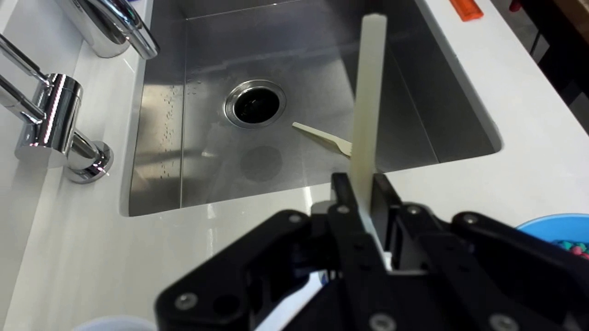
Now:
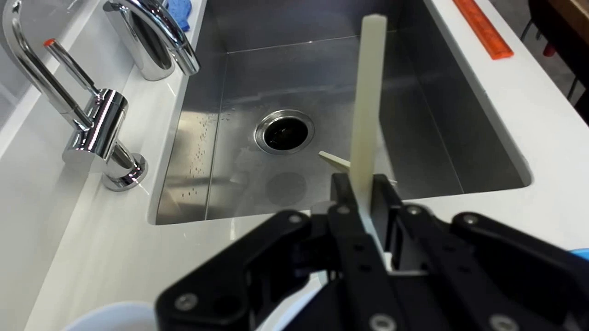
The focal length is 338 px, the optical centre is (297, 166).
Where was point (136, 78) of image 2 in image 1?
[88, 56]
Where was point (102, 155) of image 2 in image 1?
[60, 149]
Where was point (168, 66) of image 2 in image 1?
[122, 40]
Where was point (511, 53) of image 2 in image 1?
[480, 14]
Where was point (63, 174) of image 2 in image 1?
[19, 171]
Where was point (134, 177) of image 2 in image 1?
[100, 167]
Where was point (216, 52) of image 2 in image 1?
[174, 18]
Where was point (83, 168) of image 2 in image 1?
[40, 164]
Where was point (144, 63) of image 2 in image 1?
[95, 38]
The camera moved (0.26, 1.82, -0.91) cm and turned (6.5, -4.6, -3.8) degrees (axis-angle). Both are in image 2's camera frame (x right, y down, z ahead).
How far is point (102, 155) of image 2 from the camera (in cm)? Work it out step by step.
Match in image 1: (60, 149)
Lens distortion: small
With the camera's turn undone = (60, 149) rotated by (-6.5, 4.6, 3.8) degrees = (99, 173)
Shift in y = 173 - 155 = 18 px
Pixels from centre = 173 - 166 = 7 px
Depth = (focal length * move down - pixels from centre * move ahead) / shift = (338 * 1.82 - 7 * (-0.91)) / 18 = (615.16 - (-6.37)) / 18 = 621.53 / 18 = 34.5 cm
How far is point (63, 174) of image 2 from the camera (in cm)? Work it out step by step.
Match in image 1: (19, 171)
Lens distortion: small
With the camera's turn undone = (19, 171) rotated by (-6.5, 4.6, 3.8) degrees = (60, 191)
Shift in y = 191 - 174 = 17 px
Pixels from centre = 191 - 166 = 25 px
Depth = (focal length * move down - pixels from centre * move ahead) / shift = (338 * 1.82 - 25 * (-0.91)) / 17 = (615.16 - (-22.75)) / 17 = 637.91 / 17 = 37.5 cm
